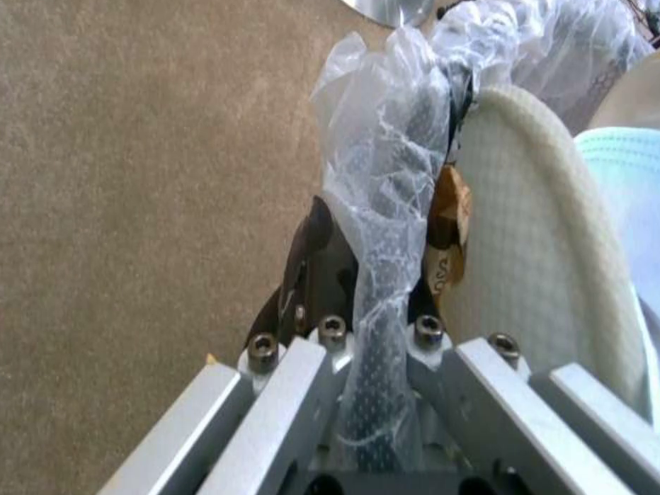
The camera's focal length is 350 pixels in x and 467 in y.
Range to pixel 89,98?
0.431 m.
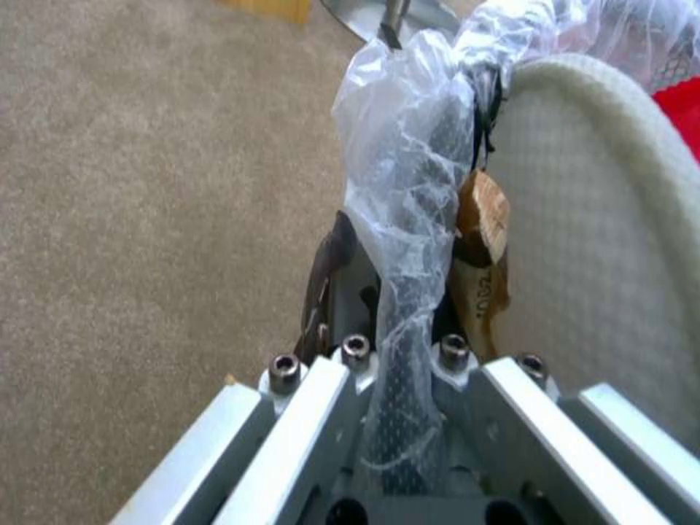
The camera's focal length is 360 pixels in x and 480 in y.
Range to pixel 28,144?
0.463 m.
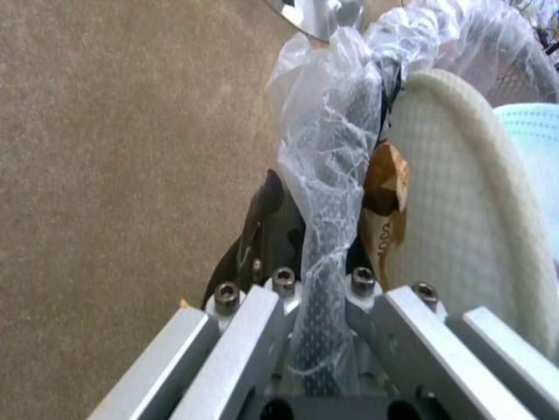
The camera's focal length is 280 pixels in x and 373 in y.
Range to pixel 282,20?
0.790 m.
